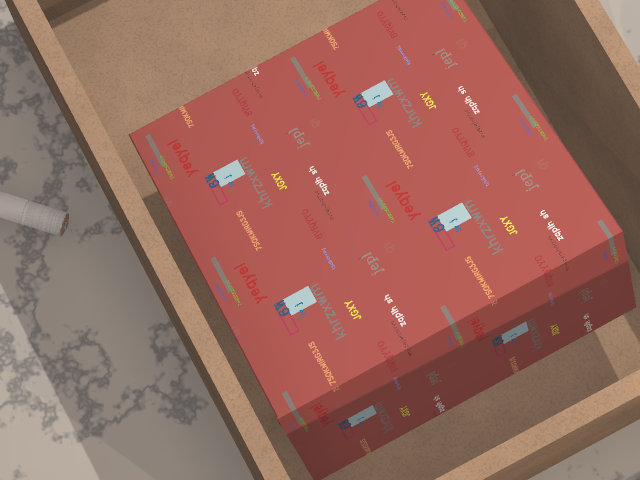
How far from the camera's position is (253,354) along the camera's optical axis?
0.97 meters

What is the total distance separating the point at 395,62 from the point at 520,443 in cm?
22.8

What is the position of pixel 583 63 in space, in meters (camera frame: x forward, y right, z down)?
(1.019, 0.138, -0.092)

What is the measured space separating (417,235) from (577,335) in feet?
0.36

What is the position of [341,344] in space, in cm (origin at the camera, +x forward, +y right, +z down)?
(96.4, 1.1, 5.2)

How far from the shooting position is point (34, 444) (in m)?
1.10

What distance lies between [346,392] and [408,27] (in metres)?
0.21

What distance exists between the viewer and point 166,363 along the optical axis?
110.8cm

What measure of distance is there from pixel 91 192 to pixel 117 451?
0.15m

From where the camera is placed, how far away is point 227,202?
1.02 m

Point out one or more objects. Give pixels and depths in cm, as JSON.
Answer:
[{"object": "box", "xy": [386, 224], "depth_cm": 99.1}]

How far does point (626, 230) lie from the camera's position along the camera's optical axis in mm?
1099

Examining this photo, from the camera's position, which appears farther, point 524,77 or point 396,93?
point 524,77

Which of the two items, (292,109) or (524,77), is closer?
(292,109)

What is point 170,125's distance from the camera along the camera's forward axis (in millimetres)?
1050

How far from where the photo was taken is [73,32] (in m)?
1.15

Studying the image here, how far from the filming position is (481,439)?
3.590ft

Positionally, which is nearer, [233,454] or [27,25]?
[27,25]
